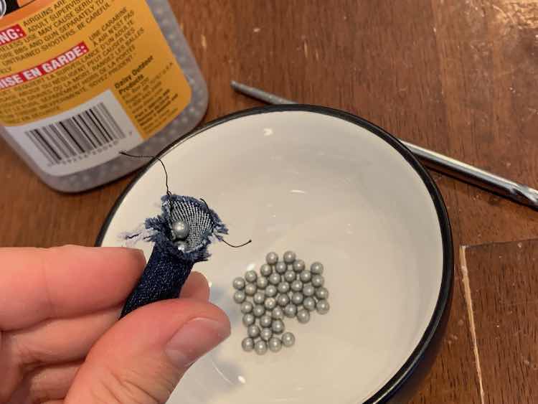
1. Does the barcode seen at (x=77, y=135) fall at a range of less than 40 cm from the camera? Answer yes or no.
Yes
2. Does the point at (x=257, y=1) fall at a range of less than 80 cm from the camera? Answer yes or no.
Yes
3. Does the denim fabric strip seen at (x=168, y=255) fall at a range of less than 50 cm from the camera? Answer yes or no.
Yes
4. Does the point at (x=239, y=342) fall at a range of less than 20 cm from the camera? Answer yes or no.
No
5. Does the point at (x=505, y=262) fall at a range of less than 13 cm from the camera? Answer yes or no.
No
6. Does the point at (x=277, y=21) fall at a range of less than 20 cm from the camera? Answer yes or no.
No
